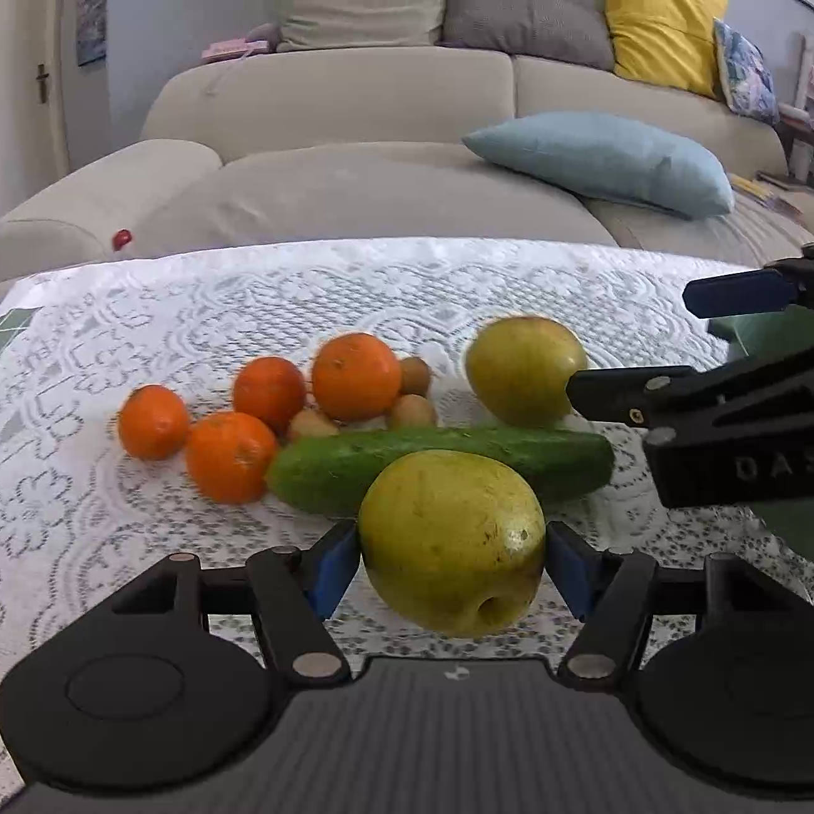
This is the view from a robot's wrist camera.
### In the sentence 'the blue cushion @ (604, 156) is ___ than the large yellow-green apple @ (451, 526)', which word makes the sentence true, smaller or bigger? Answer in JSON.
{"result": "bigger"}

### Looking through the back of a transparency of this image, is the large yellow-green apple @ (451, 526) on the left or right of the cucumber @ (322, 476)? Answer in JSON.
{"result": "left"}

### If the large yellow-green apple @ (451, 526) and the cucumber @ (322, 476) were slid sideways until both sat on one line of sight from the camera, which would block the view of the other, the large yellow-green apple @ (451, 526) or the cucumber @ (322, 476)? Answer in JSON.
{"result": "the large yellow-green apple"}

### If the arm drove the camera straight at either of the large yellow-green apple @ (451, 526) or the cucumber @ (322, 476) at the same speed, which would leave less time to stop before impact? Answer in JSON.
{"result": "the large yellow-green apple"}

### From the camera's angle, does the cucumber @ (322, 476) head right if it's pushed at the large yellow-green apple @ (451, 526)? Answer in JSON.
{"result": "yes"}

